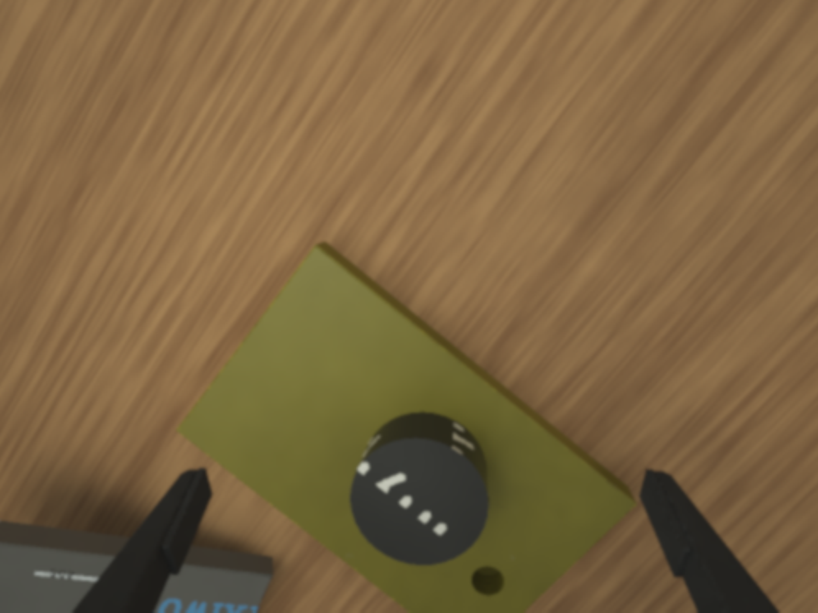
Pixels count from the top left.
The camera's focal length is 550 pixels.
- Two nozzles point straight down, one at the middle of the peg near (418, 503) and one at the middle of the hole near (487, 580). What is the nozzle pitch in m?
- Around 0.04 meters.
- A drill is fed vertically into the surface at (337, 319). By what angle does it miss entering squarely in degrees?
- Around 0°.
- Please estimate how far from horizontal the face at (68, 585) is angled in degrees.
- Around 24°.
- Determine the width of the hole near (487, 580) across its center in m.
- Around 0.01 meters.
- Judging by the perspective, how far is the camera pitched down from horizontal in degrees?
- Around 76°.
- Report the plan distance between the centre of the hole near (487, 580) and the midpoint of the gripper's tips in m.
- Around 0.05 meters.
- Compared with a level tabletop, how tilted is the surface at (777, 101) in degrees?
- Around 0°.
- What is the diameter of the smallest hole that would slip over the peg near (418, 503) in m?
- Around 0.03 meters.
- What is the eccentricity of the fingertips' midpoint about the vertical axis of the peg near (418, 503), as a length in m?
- Around 0.02 meters.
